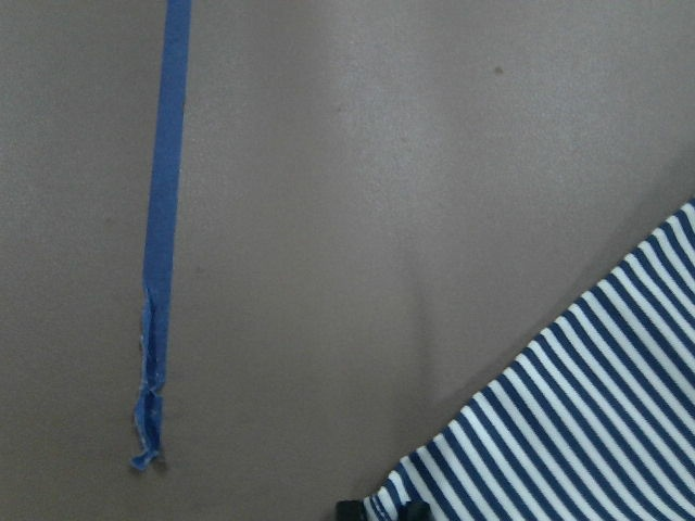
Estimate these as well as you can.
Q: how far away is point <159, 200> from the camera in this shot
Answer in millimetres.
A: Close to 178 mm.
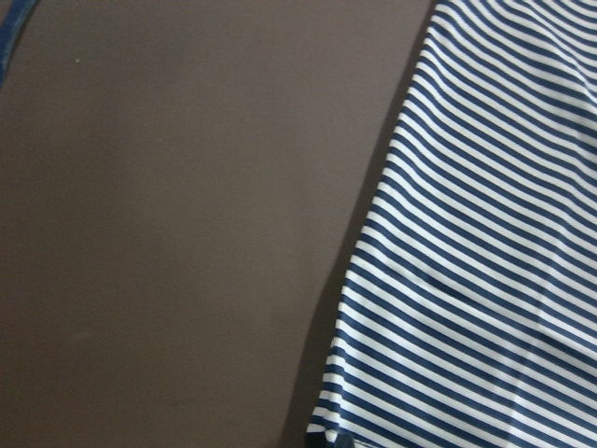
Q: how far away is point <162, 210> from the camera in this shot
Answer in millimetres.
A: Close to 180 mm.
